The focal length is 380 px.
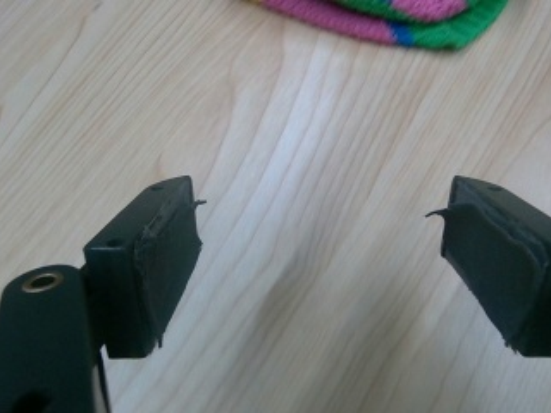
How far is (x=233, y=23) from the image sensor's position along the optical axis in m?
0.187

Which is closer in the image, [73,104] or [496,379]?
[496,379]

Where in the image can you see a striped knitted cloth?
(412, 18)

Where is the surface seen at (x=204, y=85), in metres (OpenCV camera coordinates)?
(-0.033, -0.056, 0.175)

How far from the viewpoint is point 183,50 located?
18.6 cm

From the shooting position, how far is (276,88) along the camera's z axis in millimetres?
167

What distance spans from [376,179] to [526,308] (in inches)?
3.11

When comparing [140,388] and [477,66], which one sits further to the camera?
[477,66]

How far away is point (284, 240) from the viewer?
0.139m

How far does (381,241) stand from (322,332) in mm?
38

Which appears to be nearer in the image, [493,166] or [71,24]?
[493,166]

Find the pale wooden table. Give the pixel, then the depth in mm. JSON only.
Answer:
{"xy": [300, 147], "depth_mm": 153}

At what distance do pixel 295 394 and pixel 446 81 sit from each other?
5.32 inches

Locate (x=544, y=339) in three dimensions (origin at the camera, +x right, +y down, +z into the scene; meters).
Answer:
(0.052, 0.026, 0.070)

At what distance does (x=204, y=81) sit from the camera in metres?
0.176

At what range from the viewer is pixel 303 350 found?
0.123m

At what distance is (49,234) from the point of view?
0.520 feet

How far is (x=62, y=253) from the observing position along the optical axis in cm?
15.5

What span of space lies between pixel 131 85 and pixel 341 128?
0.104 metres
